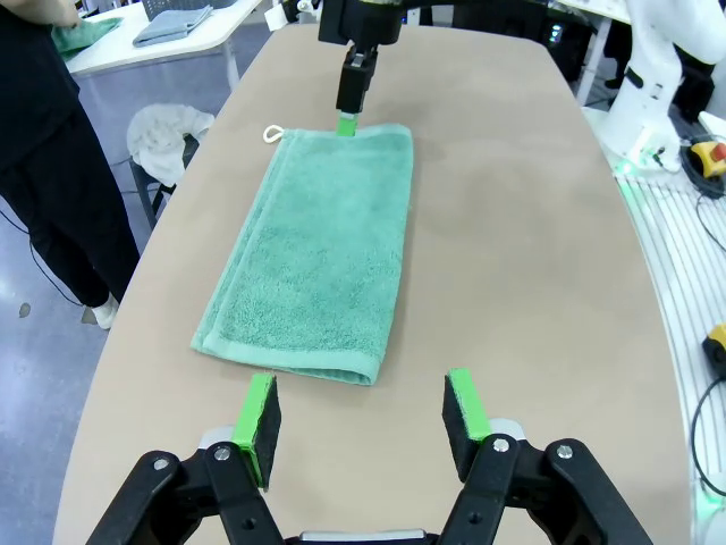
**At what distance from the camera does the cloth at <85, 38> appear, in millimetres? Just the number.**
863

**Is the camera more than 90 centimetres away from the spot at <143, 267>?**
No.

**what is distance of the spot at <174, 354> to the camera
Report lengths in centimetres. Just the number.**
36.1

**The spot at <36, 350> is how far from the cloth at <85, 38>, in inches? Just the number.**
47.9

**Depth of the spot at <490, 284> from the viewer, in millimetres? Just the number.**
402

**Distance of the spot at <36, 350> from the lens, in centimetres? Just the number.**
130.3

